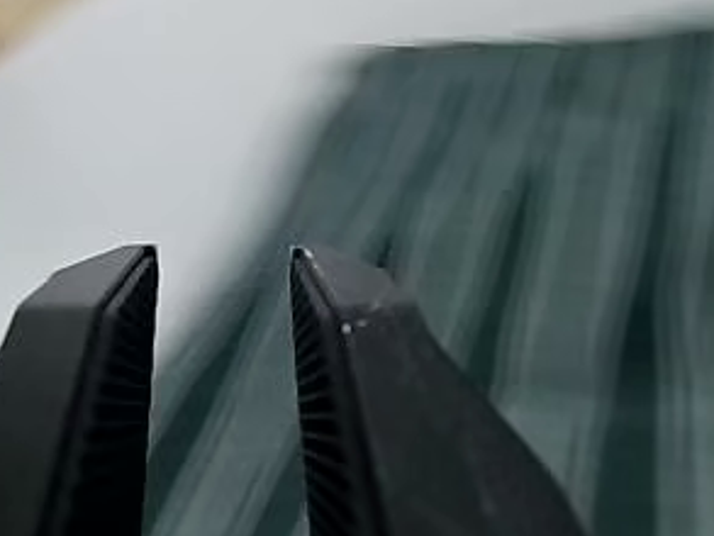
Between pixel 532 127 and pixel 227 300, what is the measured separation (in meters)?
0.139

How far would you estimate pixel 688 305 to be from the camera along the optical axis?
0.225 m

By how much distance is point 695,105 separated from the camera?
0.952 ft

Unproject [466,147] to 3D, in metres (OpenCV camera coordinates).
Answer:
(0.043, -0.049, 0.303)

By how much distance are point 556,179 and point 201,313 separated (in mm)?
137

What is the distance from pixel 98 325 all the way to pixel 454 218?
0.214 meters

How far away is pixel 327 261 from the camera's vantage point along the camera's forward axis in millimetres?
86

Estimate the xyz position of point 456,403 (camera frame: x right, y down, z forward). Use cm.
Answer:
(0.8, 1.2, 6.7)

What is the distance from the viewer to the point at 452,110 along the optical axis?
1.069 feet

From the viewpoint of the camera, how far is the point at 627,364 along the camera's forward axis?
21.5 cm

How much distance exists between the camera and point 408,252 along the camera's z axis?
263mm

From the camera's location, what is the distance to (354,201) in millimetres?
292

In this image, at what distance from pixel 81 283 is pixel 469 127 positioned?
0.256 metres

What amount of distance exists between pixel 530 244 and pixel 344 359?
0.196 meters

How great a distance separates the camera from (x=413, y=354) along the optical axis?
0.071 m

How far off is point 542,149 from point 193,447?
170mm

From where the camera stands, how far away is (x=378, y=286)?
0.081m

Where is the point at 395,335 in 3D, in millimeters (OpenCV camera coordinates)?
(4, 6, 72)
